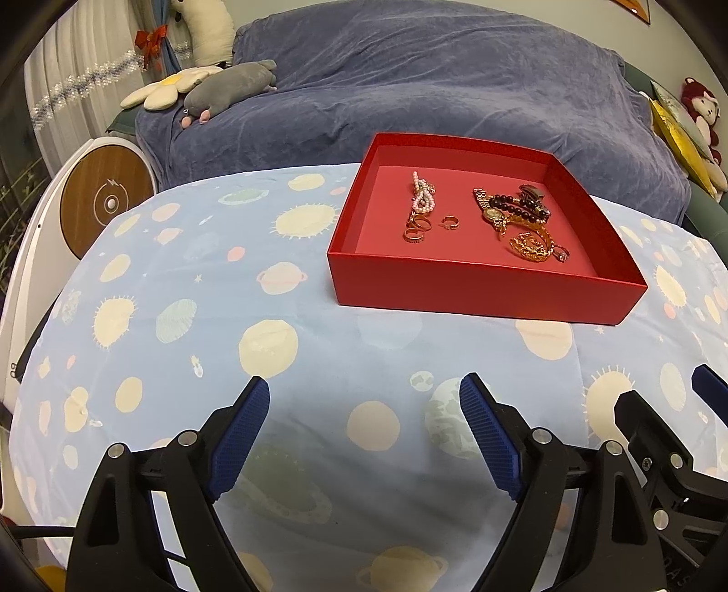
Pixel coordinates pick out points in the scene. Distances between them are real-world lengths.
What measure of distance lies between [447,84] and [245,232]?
97.6cm

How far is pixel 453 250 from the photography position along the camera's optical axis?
0.764 ft

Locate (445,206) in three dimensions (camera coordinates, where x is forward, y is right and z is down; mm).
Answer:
(274, 83, -104)

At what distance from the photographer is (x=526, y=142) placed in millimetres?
607

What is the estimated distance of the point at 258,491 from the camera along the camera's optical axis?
0.125m

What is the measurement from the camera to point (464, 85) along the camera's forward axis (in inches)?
29.67

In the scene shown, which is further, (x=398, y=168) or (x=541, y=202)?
(x=398, y=168)

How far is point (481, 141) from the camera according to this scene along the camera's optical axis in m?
0.288

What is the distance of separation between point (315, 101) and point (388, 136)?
607 mm

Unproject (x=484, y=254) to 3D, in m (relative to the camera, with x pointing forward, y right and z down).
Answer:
(0.228, 0.103, -0.045)

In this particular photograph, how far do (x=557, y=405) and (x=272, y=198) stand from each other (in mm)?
350

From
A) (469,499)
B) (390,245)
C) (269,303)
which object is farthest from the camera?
(390,245)

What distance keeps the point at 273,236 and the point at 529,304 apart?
0.762ft

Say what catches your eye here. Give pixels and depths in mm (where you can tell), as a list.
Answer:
- dark bead bracelet (516, 207)
- shallow red box (482, 290): 168 mm
- blue-grey cover (431, 81): 777 mm
- pink pearl bracelet (422, 197)
- gold watch (494, 217): 251 mm
- gold chain bracelet (531, 242)

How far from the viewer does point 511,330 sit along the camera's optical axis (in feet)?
0.590

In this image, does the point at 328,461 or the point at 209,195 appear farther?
the point at 209,195

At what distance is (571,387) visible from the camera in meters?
0.147

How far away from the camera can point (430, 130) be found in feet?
2.162
